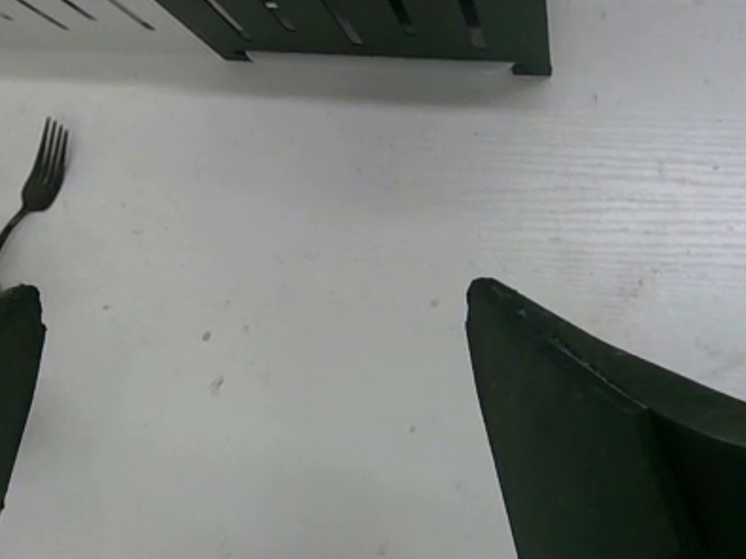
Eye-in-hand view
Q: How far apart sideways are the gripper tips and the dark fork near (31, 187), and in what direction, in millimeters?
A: 154 millimeters to the left
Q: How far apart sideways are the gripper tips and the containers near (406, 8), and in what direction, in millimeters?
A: 63 millimeters to the right
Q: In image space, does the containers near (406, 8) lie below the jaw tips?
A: no
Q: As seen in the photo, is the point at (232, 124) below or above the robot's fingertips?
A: above
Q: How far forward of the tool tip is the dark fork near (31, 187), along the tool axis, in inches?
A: 9.3 inches
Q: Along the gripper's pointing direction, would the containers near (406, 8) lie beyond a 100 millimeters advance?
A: yes
